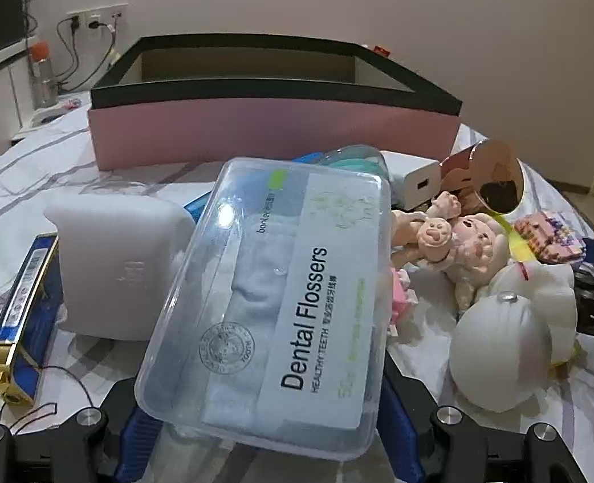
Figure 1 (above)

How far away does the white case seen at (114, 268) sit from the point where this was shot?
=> Approx. 3.8 inches
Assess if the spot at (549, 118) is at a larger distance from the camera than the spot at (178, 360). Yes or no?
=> Yes
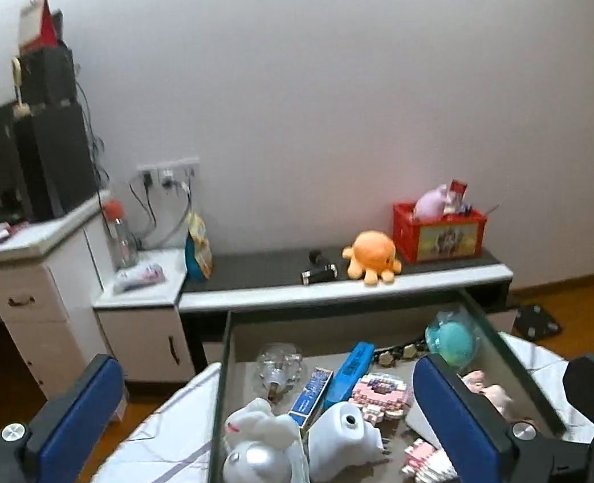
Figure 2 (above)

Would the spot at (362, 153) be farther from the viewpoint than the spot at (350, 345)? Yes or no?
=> Yes
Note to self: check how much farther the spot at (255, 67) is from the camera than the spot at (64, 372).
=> Approx. 8.0 inches
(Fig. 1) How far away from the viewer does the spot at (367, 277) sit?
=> Approx. 3.4 inches
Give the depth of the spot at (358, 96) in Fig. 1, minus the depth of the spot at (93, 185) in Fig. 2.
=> -35.8 inches
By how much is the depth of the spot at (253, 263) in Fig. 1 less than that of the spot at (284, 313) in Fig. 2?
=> 11.6 inches
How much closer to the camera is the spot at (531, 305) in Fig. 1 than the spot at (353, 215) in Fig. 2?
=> 49.6 inches
